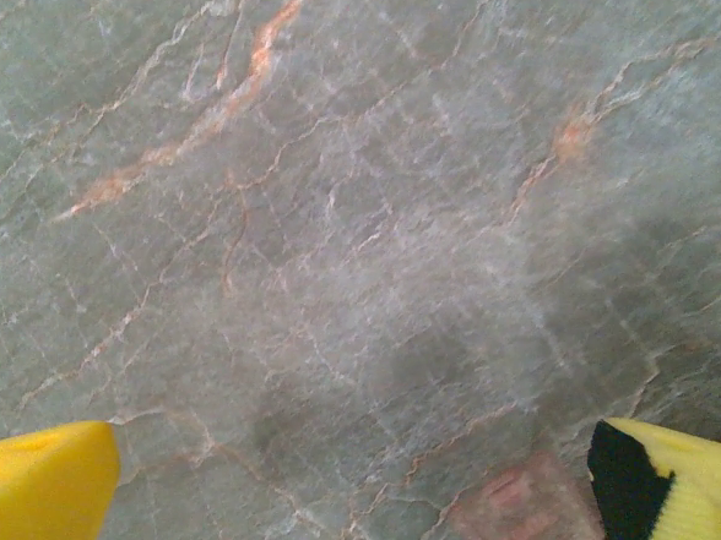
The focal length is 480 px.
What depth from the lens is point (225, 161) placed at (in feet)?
0.564

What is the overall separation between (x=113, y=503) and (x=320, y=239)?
0.113 m

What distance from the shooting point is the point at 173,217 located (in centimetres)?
17.1

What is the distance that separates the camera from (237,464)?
15.6 cm

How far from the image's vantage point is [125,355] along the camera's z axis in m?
0.166

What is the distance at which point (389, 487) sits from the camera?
0.487ft

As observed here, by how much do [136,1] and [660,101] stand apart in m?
0.195

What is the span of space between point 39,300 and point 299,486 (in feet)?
0.384

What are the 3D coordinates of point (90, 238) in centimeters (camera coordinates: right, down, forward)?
(-10.0, -1.2, 17.5)

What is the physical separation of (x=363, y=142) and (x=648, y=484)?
0.126 m

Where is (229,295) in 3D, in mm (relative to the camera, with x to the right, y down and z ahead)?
(-45, 9, 164)

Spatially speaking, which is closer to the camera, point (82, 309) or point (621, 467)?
point (621, 467)

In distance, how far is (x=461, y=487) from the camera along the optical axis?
14.6 cm

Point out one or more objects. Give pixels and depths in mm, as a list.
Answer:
- box (531,511): 142 mm

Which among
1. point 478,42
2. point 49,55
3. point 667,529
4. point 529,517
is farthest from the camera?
point 49,55

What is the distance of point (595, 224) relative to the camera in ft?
0.499

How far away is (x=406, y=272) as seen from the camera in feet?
0.517

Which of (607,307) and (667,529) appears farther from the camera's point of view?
(607,307)
